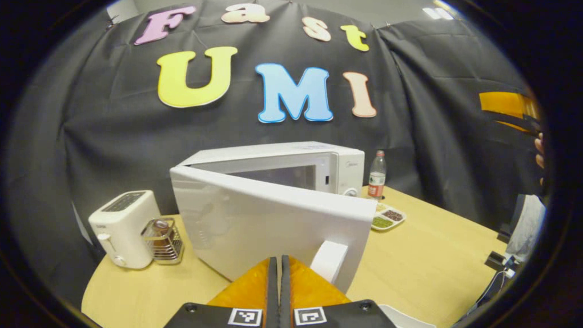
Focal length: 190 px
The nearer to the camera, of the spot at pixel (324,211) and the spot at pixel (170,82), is the spot at pixel (324,211).
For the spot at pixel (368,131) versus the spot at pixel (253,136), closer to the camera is the spot at pixel (253,136).
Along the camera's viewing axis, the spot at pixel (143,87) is fifty centimetres out.
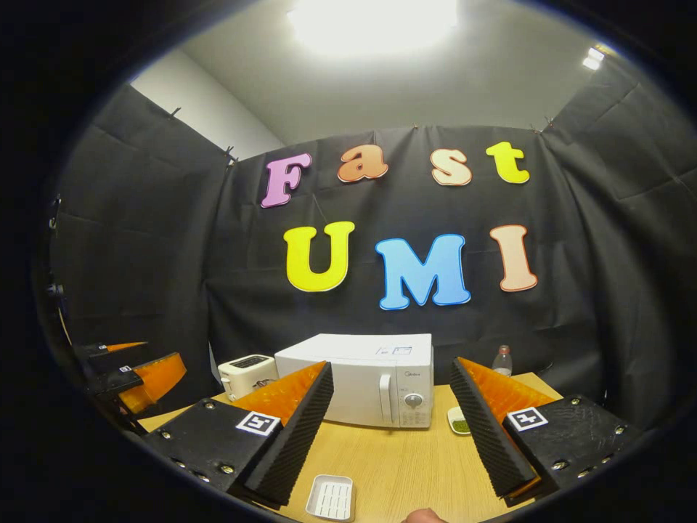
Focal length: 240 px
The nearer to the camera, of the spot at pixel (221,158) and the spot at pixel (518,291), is the spot at pixel (518,291).
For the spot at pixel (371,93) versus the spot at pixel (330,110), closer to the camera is the spot at pixel (371,93).
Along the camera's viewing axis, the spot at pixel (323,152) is one hundred five centimetres out.
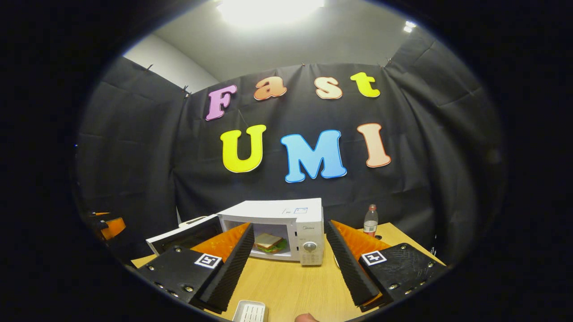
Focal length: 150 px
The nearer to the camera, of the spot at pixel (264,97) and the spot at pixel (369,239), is the spot at pixel (369,239).
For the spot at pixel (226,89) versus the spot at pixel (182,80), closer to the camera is the spot at pixel (226,89).
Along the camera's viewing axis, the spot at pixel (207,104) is ninety-one centimetres out.
